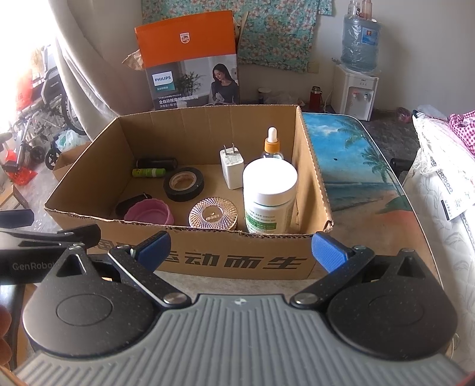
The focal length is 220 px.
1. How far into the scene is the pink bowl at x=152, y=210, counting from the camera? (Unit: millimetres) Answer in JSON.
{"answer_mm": 307}
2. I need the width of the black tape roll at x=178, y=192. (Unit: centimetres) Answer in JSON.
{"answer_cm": 6.6}
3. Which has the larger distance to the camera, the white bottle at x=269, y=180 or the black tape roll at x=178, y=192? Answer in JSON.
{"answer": "black tape roll"}
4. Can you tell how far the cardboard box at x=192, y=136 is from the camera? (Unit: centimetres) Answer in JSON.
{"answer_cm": 36.3}
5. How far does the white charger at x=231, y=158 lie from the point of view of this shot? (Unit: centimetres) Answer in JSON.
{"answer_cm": 32.9}
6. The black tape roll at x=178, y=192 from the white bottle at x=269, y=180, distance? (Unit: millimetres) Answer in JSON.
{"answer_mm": 177}
